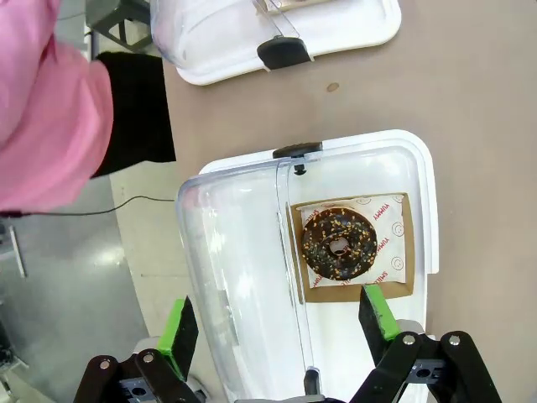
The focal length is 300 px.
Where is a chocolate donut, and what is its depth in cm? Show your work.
Position in the image: (340, 227)
Edge pixels: (302, 243), (376, 243)
Size in the image = 376 - 302 = 74 px
True size ≈ 9.0 cm
Depth = focal length × true size / size in the image = 300 × 9.0 / 74 = 36.5 cm
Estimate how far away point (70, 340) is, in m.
2.08
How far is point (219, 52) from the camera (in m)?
0.38
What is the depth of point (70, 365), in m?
2.12
